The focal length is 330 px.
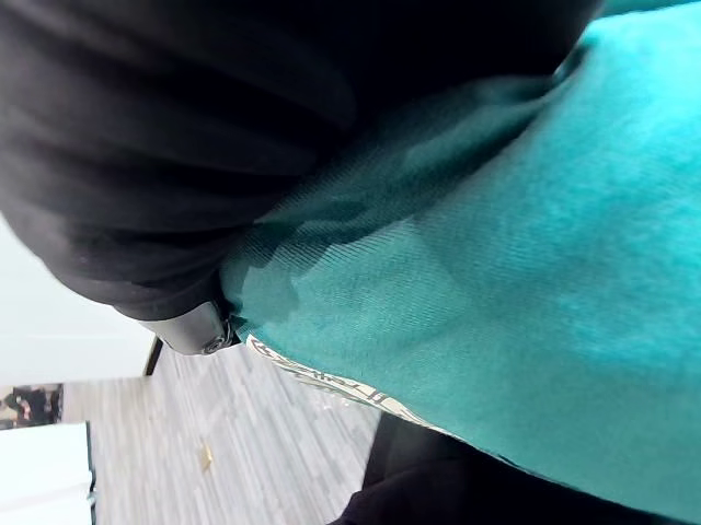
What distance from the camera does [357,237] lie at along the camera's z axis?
7.2 centimetres

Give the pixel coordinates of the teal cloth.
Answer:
[493, 272]

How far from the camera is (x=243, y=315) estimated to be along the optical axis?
97 millimetres

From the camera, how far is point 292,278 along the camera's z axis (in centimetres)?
8.1

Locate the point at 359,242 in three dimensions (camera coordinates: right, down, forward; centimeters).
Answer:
(0.4, -0.7, 7.2)

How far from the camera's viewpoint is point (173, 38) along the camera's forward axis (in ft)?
0.120

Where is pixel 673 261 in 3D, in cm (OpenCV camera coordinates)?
(4.9, -0.2, 4.8)

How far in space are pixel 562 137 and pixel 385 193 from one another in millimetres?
34

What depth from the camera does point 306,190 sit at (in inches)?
2.73

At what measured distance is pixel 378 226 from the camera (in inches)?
2.81

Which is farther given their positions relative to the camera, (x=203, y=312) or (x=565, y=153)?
(x=203, y=312)

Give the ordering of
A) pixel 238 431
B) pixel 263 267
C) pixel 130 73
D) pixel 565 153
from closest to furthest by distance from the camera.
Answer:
pixel 130 73
pixel 565 153
pixel 263 267
pixel 238 431

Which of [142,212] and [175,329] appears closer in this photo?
[142,212]

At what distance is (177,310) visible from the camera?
0.090m

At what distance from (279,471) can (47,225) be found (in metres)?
1.167

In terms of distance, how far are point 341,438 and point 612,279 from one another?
36.22 inches

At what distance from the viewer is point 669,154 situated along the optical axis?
0.047 m

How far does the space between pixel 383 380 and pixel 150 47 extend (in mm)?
80
